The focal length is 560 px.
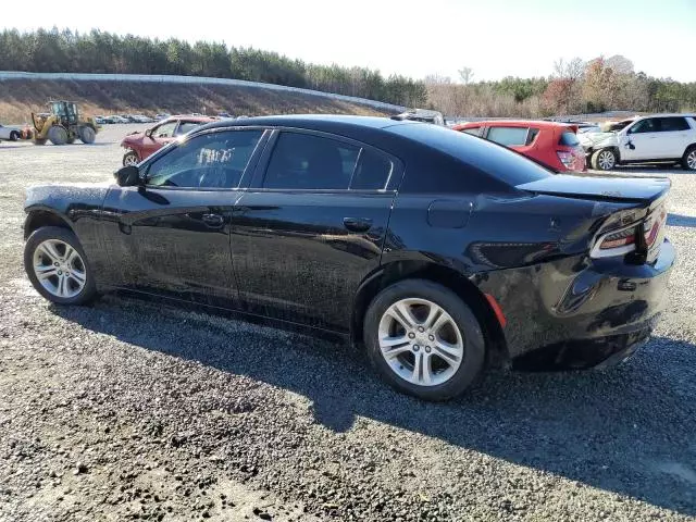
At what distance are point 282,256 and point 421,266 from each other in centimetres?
91

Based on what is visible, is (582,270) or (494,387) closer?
(582,270)

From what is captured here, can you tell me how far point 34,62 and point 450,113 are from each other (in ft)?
175

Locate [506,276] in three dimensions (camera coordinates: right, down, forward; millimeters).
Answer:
(808, 81, 2863)

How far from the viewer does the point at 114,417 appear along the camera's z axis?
303cm

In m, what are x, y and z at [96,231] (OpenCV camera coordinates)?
(-1.96, -0.23, 4.36)

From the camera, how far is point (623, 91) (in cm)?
6319

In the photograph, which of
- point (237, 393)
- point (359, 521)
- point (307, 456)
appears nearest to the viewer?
point (359, 521)

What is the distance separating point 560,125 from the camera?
10.0m

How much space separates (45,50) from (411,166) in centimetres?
8402

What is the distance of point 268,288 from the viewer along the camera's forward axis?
3.65m

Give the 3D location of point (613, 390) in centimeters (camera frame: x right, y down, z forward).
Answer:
(156, 76, 328)

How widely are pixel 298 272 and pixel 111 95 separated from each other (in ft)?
236

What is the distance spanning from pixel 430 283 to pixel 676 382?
1668 mm

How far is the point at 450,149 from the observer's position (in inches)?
131

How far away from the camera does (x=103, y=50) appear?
79.2 metres

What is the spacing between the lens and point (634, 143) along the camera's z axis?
51.8 ft

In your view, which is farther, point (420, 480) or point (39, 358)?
point (39, 358)

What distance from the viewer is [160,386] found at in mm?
3363

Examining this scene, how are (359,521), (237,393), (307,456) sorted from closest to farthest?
1. (359,521)
2. (307,456)
3. (237,393)

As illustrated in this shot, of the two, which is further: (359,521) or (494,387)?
(494,387)

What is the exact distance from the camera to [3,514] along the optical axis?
2.31m

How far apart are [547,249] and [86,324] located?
3.44 metres
